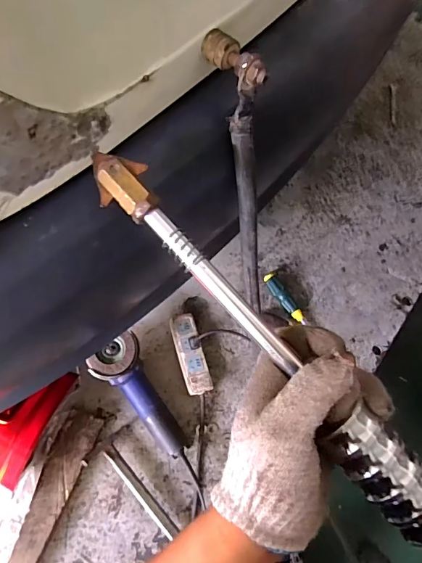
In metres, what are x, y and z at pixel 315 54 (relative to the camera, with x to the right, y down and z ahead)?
(0.109, -0.237, 0.428)

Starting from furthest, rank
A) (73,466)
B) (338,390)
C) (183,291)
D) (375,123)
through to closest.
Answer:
(375,123) > (183,291) > (73,466) > (338,390)

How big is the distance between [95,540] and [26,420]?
0.881 ft

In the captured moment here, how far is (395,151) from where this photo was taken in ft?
3.70

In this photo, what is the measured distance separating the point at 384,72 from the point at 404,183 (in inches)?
15.76

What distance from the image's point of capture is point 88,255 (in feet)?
1.13

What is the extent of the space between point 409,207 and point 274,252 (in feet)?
1.26

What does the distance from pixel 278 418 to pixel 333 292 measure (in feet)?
2.50

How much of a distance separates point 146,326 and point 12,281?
0.61 meters

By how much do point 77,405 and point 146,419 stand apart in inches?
6.37

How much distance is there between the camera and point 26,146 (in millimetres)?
268

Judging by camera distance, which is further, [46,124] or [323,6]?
[323,6]

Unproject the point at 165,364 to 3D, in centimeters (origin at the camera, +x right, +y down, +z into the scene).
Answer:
(-9.9, 18.1, 89.6)

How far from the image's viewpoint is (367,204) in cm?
105.1

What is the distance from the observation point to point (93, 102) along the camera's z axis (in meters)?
0.29

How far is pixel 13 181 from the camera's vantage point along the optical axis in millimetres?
282

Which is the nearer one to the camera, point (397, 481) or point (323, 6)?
point (397, 481)

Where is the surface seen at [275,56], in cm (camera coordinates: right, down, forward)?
(6.2, -21.8, 39.8)

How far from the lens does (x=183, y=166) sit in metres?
0.36

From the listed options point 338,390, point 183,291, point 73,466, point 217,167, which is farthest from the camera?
point 183,291

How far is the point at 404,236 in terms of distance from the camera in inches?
40.24

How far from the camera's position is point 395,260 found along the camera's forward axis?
100.4 cm

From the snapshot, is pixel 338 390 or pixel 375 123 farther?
pixel 375 123
